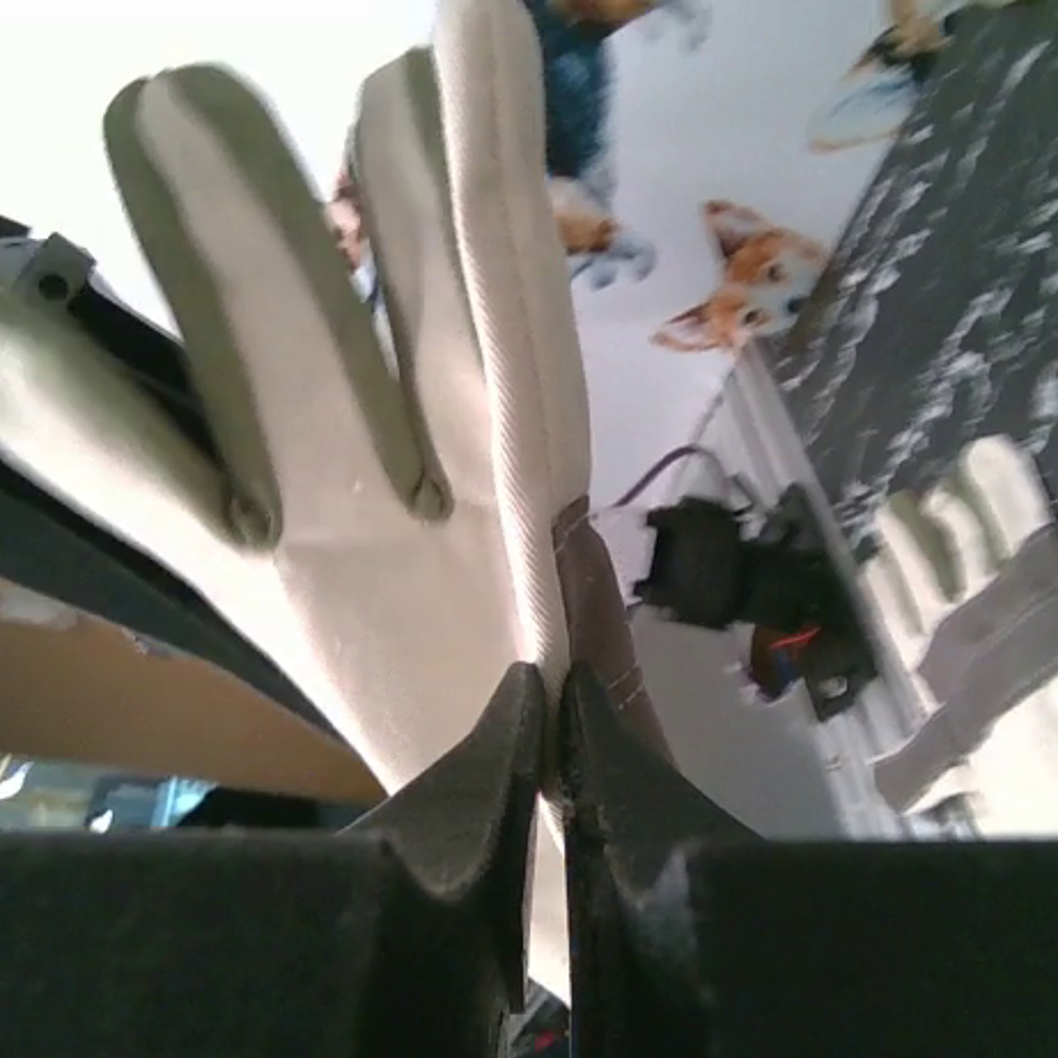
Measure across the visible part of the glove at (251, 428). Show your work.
Physical span ≈ 11.9 cm
Opposite edges: (186, 70), (297, 681)
Span in the image = √((297 - 186)² + (681 - 70)²) = 621 px
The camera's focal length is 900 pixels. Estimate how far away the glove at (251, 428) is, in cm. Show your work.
Distance = focal length × physical span / span in the image = 900 × 11.9 / 621 = 17.2 cm
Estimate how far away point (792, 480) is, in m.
0.750
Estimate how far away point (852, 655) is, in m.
0.609
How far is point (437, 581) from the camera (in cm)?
17.7
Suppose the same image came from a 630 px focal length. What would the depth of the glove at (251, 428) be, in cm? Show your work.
Distance = focal length × physical span / span in the image = 630 × 11.9 / 621 = 12.1 cm
